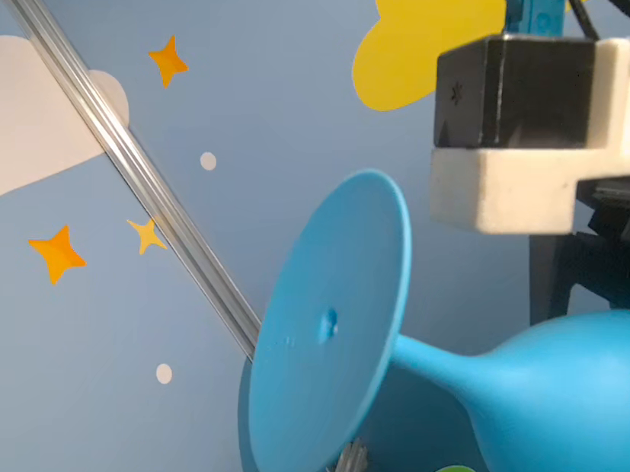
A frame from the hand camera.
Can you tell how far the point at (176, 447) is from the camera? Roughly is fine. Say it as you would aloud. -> sixty-three centimetres
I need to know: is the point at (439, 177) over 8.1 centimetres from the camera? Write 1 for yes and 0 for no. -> 1
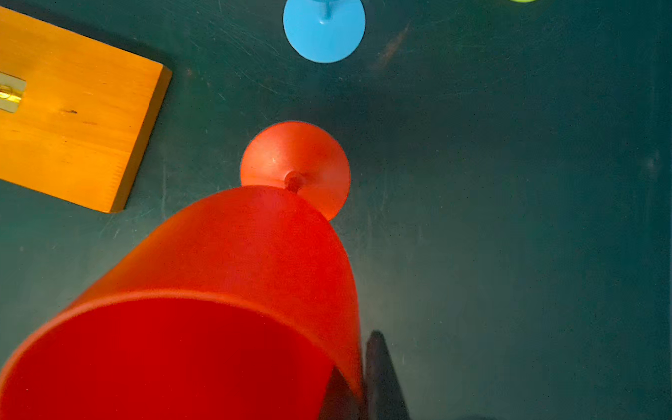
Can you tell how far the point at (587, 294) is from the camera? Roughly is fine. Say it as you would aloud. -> thirty-one centimetres
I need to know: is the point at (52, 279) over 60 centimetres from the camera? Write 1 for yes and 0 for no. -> 0
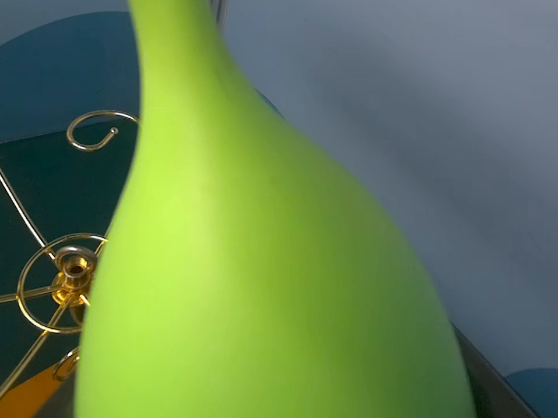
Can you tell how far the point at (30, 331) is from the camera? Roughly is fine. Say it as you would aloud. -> fifty-two centimetres
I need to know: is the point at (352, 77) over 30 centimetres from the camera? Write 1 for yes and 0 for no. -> 1
